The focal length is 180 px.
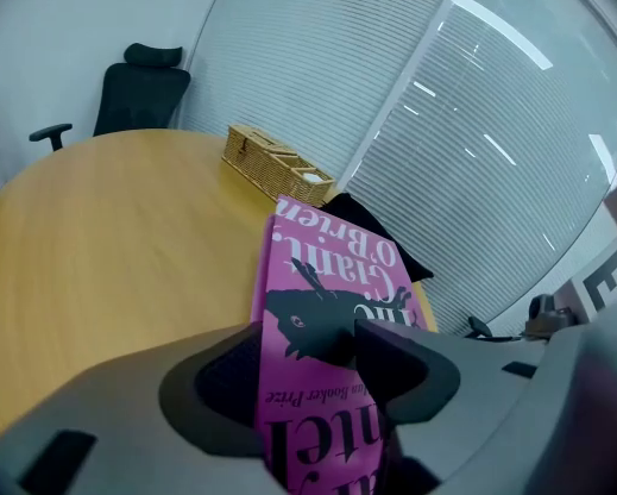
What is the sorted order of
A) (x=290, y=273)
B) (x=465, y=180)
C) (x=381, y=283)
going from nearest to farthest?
(x=290, y=273), (x=381, y=283), (x=465, y=180)

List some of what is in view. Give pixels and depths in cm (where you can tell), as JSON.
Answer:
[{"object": "table", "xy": [92, 252]}, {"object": "pink book", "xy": [337, 270], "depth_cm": 11.9}]

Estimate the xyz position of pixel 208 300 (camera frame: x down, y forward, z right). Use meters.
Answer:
(0.061, 0.185, -0.112)

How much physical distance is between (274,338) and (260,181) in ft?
1.230

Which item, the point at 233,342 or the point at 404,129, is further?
the point at 404,129

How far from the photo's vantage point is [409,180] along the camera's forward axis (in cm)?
58.2

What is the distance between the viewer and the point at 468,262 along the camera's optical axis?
24.49 inches

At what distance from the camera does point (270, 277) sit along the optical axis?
0.099 meters

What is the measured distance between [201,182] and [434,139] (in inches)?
28.27

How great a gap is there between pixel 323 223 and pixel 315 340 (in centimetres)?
8.2

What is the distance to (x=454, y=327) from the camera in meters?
0.788

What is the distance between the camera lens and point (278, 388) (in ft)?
0.250

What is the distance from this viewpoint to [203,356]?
5.1 cm

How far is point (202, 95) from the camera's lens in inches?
26.13

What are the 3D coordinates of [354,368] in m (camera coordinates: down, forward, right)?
(0.072, 0.095, 0.027)

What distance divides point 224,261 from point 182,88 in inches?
41.89

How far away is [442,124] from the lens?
44.7 centimetres

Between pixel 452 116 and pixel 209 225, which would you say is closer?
pixel 209 225
